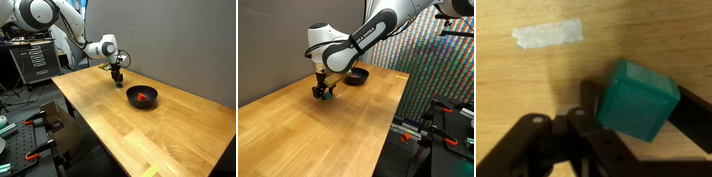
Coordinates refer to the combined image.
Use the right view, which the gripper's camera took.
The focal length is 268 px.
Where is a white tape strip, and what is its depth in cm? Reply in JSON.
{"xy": [548, 34], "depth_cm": 15.3}
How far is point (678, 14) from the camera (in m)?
0.138
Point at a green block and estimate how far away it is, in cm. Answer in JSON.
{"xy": [637, 104], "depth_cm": 13.4}
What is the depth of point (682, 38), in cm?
14.3
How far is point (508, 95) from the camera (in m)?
0.175
